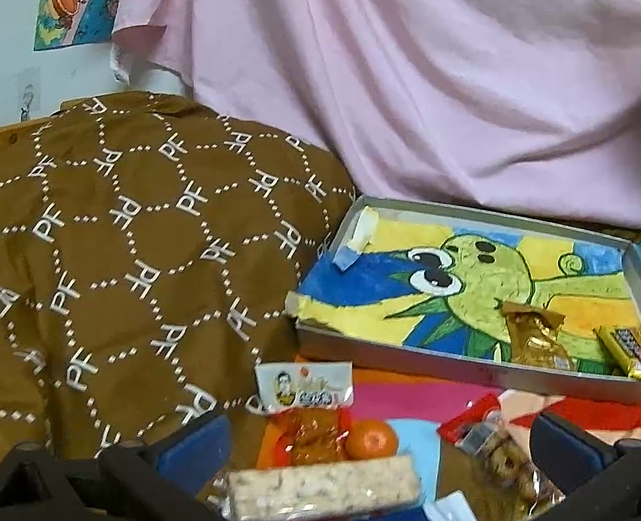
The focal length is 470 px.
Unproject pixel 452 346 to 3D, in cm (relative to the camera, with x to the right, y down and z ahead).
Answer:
(11.8, 7.7, 40.4)

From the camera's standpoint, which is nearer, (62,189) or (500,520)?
(500,520)

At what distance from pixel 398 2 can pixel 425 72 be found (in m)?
0.106

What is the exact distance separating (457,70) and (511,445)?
47.1 cm

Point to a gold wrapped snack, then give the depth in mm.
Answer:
(538, 341), 385 mm

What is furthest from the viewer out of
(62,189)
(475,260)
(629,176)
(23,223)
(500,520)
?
(629,176)

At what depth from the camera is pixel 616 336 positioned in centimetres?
37.3

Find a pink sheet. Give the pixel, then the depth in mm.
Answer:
(440,54), 565 mm

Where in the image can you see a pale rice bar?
(323, 487)

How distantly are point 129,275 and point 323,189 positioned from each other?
24.2cm

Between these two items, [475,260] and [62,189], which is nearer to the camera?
[62,189]

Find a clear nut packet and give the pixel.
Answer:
(500, 449)

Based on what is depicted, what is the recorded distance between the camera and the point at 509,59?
55.7cm

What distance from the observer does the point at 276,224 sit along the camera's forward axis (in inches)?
17.57

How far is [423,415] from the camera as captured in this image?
35.0 cm

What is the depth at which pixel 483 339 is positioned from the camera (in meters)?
0.410

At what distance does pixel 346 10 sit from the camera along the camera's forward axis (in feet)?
1.841

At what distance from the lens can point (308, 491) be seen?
0.265m

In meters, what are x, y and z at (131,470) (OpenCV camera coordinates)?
(-0.039, 0.040, 0.081)

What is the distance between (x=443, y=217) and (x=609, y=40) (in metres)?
0.374

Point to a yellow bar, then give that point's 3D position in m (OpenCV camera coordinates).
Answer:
(633,354), at (0.274, 0.079, 0.339)

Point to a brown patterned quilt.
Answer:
(61, 269)

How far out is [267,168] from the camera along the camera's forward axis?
491 millimetres
